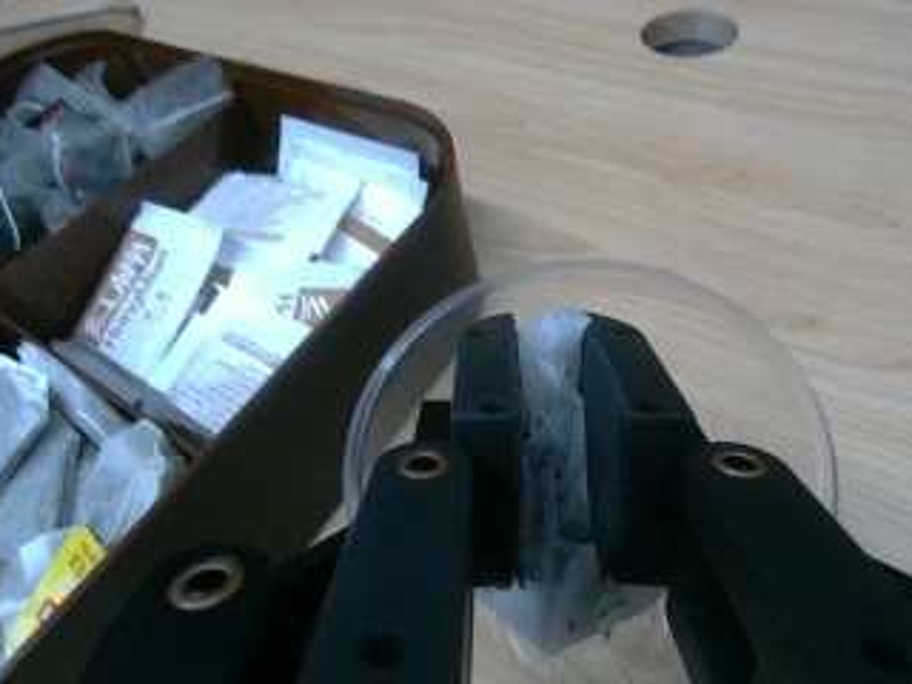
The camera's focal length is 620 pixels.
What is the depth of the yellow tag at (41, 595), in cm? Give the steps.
True size: about 2.9 cm
Edge pixels: (10, 632), (93, 538)
Apparent size = sqrt((93 - 10)^2 + (632 - 538)^2) = 125 px
Depth = focal length * true size / apparent size = 620 * 2.9 / 125 = 14.4 cm
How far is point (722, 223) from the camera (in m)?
0.241
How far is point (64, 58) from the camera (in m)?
0.285
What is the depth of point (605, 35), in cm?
33.8
